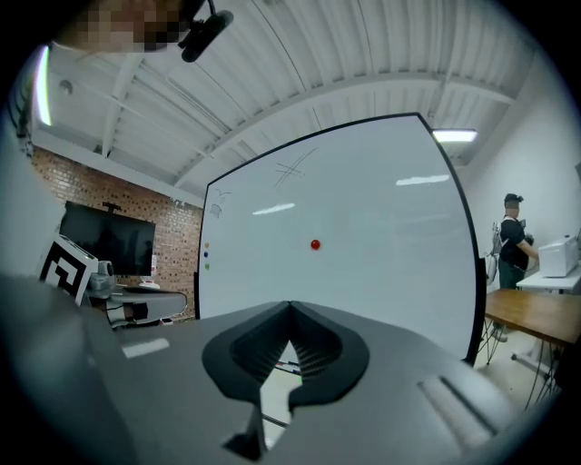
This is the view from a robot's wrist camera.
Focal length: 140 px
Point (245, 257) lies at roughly 0.55 m from the camera.
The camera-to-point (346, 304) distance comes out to 0.35 m.
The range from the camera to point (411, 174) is 0.34 m.
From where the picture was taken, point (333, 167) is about 0.46 m away.
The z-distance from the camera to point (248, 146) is 1.93 m.
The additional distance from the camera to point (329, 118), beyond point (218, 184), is 0.84 m.
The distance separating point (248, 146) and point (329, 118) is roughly 1.31 m.
